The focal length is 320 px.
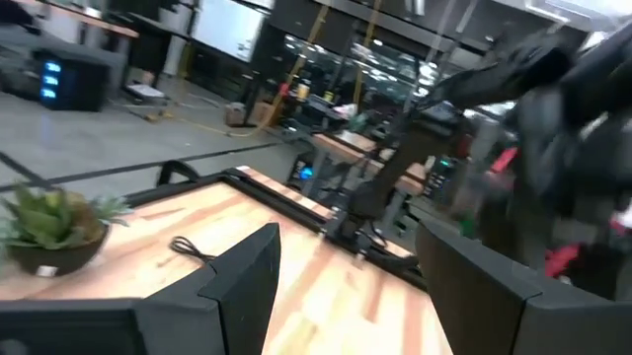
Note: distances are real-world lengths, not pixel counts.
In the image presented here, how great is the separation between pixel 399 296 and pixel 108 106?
374.7 cm

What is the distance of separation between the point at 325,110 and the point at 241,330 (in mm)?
4199

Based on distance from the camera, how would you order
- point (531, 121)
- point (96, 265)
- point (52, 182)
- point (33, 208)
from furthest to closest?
point (52, 182) → point (96, 265) → point (33, 208) → point (531, 121)

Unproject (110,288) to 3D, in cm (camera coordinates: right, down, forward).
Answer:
(-27.3, 14.1, 41.3)

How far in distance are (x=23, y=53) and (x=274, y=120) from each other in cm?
291.7

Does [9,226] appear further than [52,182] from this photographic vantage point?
No

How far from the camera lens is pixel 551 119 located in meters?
0.257

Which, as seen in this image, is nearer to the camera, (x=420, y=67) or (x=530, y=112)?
(x=530, y=112)

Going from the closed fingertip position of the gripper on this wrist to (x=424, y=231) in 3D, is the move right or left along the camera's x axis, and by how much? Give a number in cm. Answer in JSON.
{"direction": "right", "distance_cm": 2.3}

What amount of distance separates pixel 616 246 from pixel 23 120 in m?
3.285

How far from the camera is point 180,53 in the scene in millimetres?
4845

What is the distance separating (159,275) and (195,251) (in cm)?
7.6

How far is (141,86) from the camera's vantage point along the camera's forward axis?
3.875 m

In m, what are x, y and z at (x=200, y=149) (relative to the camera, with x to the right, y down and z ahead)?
(-1.224, -0.324, 3.301)

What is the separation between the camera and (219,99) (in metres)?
5.370

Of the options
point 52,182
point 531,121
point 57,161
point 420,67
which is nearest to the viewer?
point 531,121

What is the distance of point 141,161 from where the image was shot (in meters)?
2.562

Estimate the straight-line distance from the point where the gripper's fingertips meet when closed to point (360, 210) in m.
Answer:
0.668

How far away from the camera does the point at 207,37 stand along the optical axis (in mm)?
4897

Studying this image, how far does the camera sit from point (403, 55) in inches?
170.69

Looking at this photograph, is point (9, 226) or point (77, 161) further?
point (77, 161)

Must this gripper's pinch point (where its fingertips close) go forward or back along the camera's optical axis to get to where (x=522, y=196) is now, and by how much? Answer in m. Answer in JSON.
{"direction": "forward", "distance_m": 0.113}

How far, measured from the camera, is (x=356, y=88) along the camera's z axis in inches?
178.40

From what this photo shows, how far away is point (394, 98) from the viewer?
448.7 centimetres

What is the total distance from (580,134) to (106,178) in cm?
249.3

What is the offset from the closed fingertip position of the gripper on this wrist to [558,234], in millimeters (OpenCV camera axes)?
(152, 17, 105)

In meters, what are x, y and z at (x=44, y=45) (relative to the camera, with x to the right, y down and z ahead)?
(-2.262, -1.113, 2.609)
